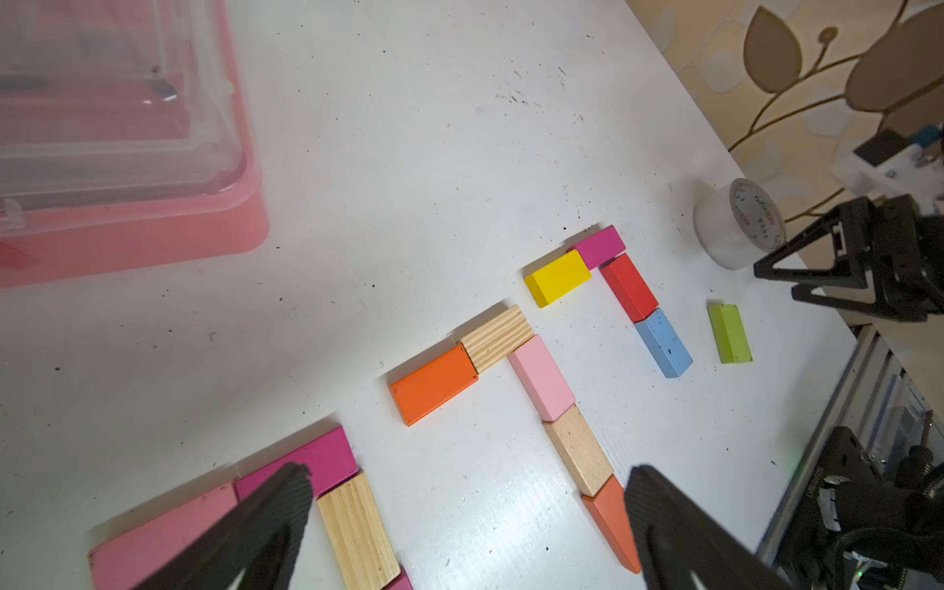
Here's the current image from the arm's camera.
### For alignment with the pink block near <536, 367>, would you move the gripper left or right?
Right

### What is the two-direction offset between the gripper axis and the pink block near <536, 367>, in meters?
Right: 0.053 m and down: 0.081 m

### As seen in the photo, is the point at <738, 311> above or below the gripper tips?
Above

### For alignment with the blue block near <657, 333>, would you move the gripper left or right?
Right

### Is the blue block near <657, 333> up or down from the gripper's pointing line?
Down

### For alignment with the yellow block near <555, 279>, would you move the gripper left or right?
Right

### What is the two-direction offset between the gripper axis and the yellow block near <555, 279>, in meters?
Right: 0.077 m and down: 0.035 m

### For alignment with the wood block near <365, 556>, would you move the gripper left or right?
Left

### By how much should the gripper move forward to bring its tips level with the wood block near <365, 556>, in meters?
Approximately 0.044 m

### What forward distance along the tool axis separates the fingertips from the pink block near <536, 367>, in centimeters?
Approximately 14.9 cm

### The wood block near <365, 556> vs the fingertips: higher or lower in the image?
Lower

